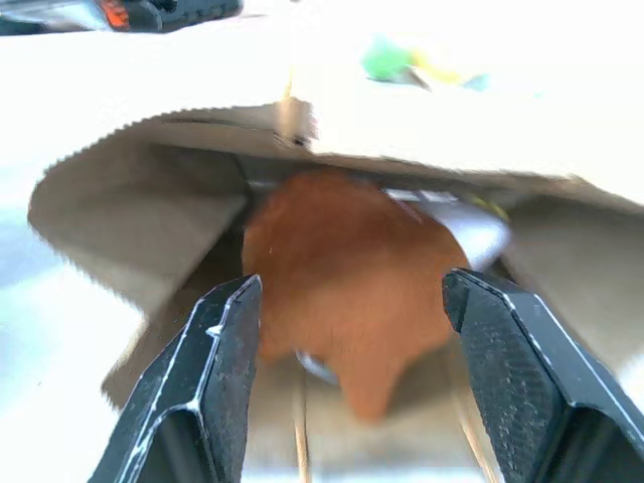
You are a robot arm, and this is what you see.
Input: Not the pixel distance, the real one: how far is pixel (474, 361) from pixel (233, 454)?
Output: 52 millimeters.
Input: In this image, which is closer: pixel (169, 428) or pixel (474, 361)?
Output: Pixel (169, 428).
Input: Estimate the real-world distance between pixel (523, 469) and pixel (544, 334).
Output: 22 millimeters.
Input: From pixel (169, 428), how far is pixel (140, 399)?
Output: 7 millimeters.
Input: From the camera, how far is pixel (224, 345)?
Output: 69 millimeters.
